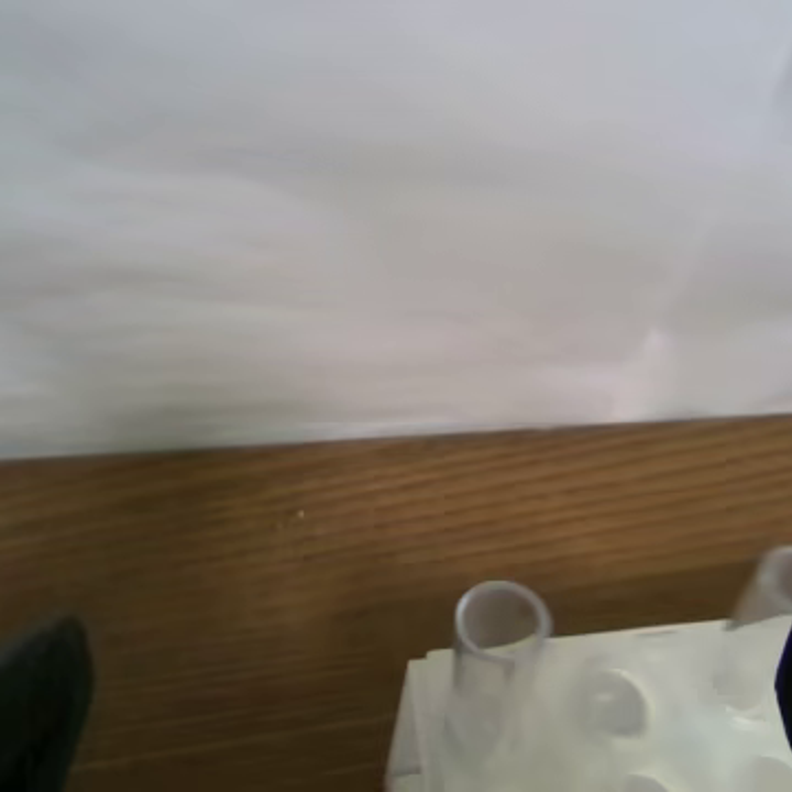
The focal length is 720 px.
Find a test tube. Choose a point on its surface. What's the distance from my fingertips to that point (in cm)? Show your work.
Where the fingertips would meet: at (430, 662), depth: about 9.6 cm
Test tube: at (496, 694), depth: about 16.1 cm
Forward = object depth - fingertip depth = 16.1 - 9.6 = 6.5 cm
Right of the fingertips: about 1.5 cm
Down from the fingertips: about 3.1 cm
Distance = sqrt(forward^2 + right^2 + down^2) = sqrt(6.5^2 + 1.5^2 + 3.1^2) = 7.4 cm
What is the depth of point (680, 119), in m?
0.241
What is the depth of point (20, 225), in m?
0.230
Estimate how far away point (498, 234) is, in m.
0.261
